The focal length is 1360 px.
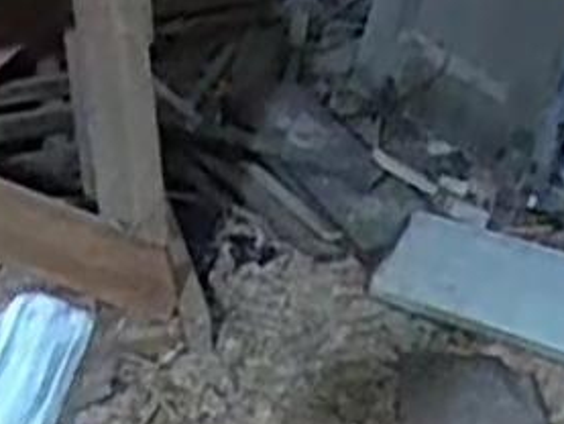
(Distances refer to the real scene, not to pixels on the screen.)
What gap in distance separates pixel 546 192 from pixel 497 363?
0.235 meters

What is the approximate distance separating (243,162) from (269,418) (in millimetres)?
345

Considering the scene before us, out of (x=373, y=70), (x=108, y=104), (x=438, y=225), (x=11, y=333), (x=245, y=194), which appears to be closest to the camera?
(x=11, y=333)

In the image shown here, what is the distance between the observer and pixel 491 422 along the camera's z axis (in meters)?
0.925

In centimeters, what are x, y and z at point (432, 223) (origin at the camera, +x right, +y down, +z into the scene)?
(12.0, 0.9, 109.9)

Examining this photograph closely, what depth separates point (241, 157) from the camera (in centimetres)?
126.0

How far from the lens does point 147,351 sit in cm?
99.6

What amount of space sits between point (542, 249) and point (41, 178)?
1.498ft

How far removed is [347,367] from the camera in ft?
3.328

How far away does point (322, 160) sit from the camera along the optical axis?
1.202 meters

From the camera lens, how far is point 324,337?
1.048m

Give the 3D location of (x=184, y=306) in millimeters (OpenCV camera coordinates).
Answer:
(-72, 70, 1001)

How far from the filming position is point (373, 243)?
1.110 meters

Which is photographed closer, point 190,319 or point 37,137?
point 190,319

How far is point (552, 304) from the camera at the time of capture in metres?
1.003

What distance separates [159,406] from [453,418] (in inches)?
7.84

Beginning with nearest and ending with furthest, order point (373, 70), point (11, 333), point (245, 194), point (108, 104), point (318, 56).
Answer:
1. point (11, 333)
2. point (108, 104)
3. point (245, 194)
4. point (373, 70)
5. point (318, 56)

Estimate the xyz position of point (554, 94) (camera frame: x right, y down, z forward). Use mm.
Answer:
(221, -95, 1119)

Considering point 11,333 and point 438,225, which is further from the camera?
point 438,225

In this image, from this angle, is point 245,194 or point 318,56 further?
point 318,56

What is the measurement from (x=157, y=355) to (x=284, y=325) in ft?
0.347

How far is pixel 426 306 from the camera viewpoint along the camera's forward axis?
1.049m

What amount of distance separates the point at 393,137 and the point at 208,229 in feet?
0.866
